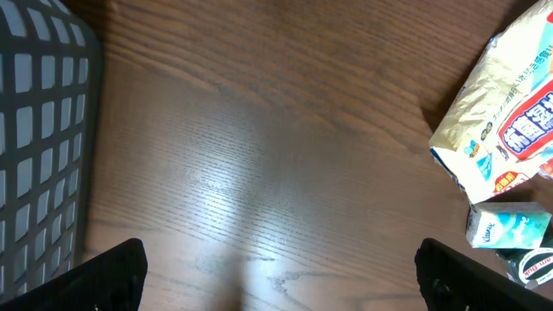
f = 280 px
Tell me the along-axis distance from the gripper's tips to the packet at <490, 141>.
173 mm
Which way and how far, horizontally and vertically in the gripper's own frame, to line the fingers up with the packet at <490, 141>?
right by 202 mm, down by 31 mm
